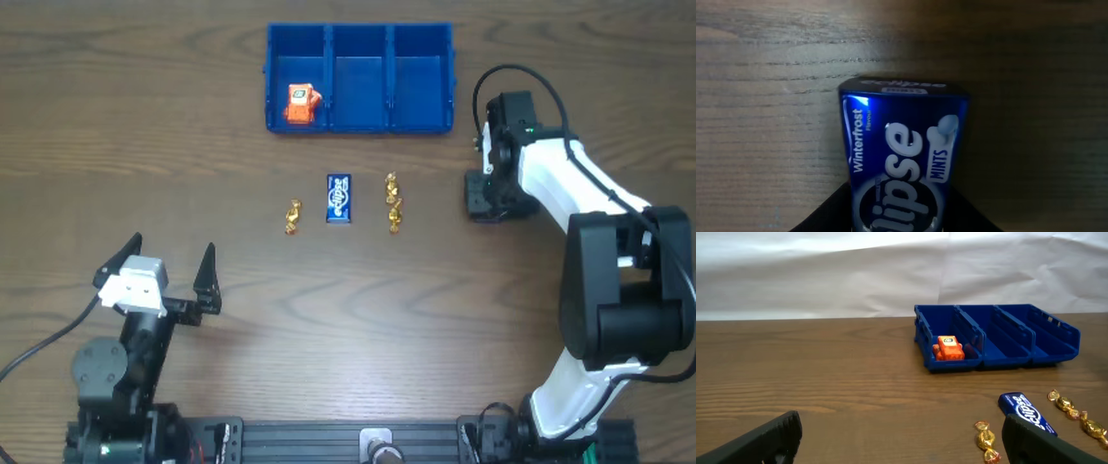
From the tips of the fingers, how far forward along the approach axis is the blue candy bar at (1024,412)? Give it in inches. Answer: 6.3 inches
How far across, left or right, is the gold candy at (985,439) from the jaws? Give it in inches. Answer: right 4.2 inches
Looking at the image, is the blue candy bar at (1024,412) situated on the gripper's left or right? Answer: right
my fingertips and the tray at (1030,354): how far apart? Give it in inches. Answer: 15.2 inches
